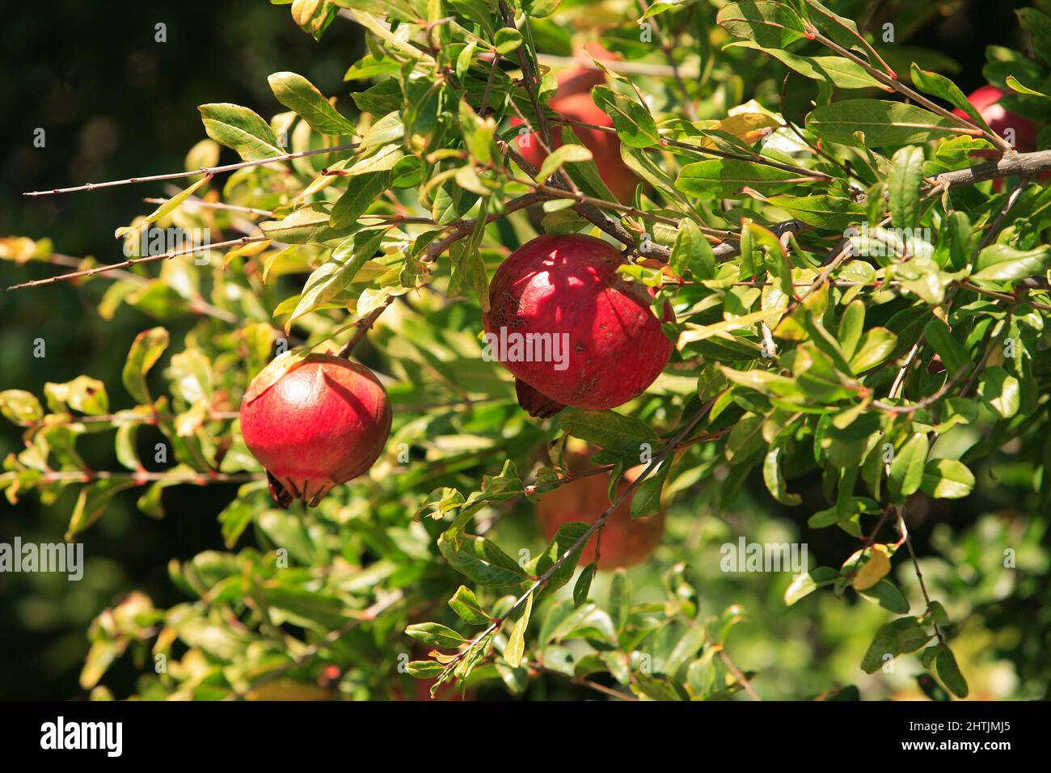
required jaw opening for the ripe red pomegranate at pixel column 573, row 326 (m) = 0.084
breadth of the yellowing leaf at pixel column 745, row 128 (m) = 0.016
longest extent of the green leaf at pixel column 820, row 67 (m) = 0.079
